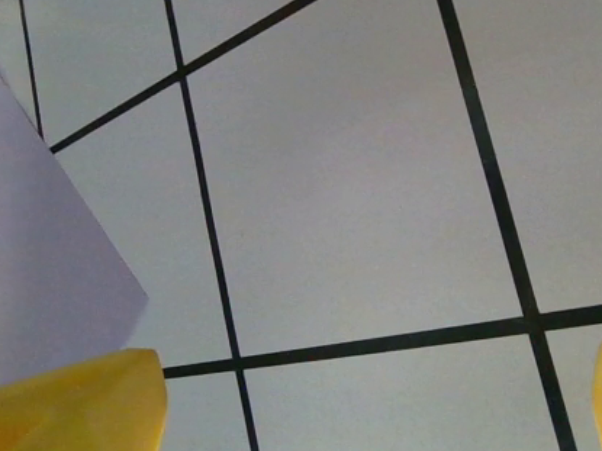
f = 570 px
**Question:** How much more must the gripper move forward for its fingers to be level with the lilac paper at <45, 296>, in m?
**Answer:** Approximately 0.132 m.

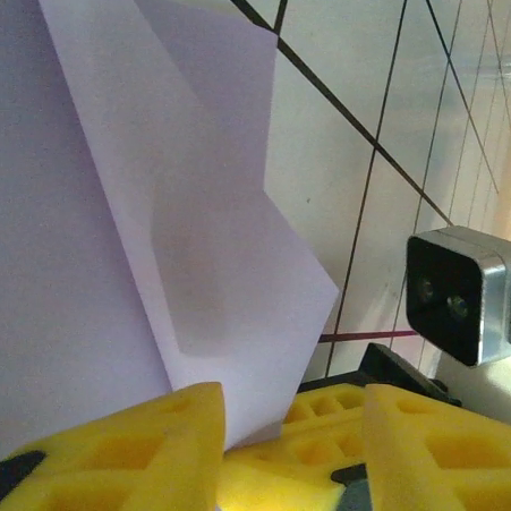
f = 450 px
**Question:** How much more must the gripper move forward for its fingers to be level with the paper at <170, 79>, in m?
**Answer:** Approximately 0.048 m.

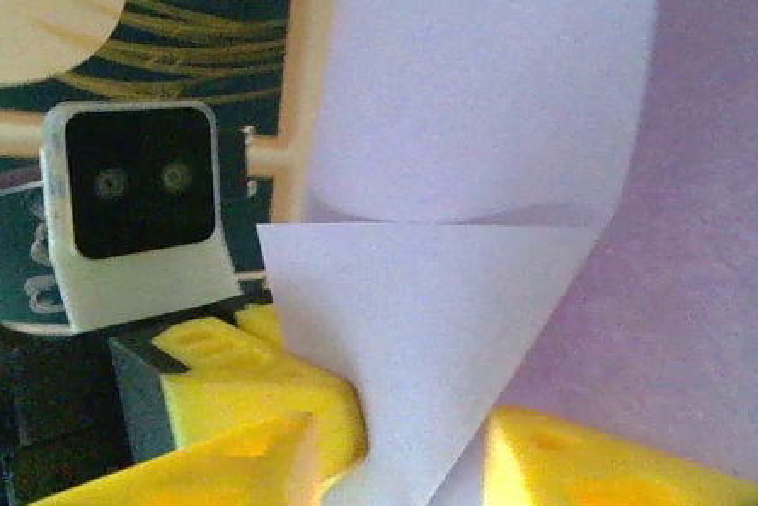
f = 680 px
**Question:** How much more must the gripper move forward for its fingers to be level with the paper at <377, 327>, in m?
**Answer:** Approximately 0.031 m.

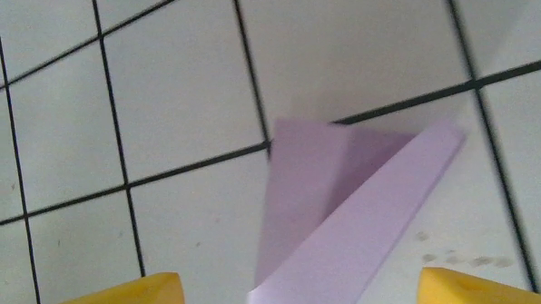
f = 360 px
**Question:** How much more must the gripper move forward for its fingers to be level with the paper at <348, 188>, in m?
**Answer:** Approximately 0.078 m.

